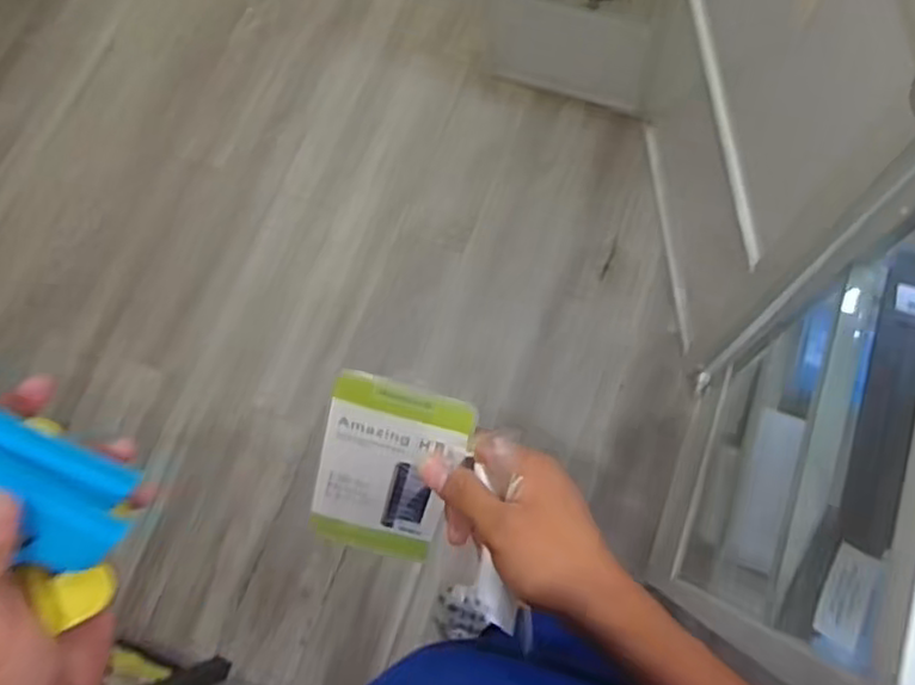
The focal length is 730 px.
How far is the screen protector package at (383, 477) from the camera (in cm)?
46.9
